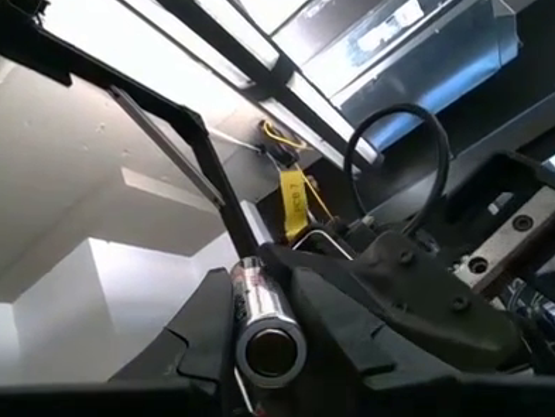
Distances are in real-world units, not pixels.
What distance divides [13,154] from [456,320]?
2.890 meters

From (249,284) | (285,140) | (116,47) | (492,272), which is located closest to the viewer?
(249,284)

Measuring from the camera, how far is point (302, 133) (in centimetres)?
216.2

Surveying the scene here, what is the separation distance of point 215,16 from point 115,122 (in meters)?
1.544

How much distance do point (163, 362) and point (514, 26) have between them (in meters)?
3.438

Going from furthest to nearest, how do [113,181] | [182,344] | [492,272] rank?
[113,181], [492,272], [182,344]

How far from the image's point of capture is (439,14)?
254.5cm

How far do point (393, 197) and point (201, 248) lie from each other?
72.14 inches

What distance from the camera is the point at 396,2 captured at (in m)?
2.369

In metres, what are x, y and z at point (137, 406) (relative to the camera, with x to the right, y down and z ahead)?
(-0.011, 0.015, 0.034)

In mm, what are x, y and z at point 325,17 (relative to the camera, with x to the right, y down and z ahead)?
(224, -923, 2260)

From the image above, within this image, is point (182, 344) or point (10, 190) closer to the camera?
point (182, 344)

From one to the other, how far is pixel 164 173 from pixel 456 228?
3225 millimetres

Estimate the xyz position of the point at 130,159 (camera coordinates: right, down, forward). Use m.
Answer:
(-0.996, -0.334, 2.996)

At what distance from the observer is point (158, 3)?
1.227m

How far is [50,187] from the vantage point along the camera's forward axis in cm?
287.2

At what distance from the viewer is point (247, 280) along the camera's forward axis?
0.099 m

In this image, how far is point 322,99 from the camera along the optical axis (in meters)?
2.049

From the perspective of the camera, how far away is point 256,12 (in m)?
2.147

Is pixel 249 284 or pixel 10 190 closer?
pixel 249 284

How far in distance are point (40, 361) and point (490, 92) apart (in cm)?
388.5

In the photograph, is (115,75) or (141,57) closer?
(115,75)

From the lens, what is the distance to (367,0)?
2.282 metres
